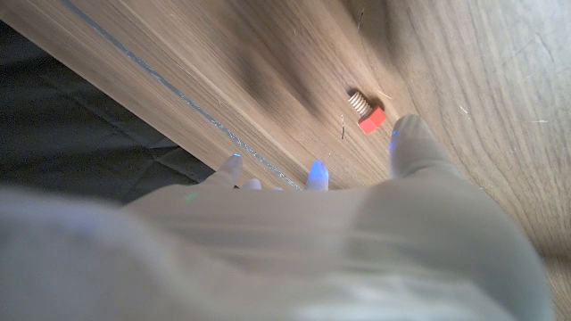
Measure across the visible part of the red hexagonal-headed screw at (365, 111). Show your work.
Real span ≈ 3.5 cm
Opposite edges: (352, 95), (377, 126)
Apparent span = sqrt((377 - 352)^2 + (126 - 95)^2) = 40 px
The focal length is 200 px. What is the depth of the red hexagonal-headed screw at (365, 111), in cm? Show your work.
Depth = focal length * real span / apparent span = 200 * 3.5 / 40 = 17.5 cm
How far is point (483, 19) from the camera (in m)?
0.113
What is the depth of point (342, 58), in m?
0.165
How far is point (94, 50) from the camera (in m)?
0.328
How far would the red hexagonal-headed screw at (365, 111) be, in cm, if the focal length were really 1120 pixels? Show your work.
Depth = focal length * real span / apparent span = 1120 * 3.5 / 40 = 98.0 cm
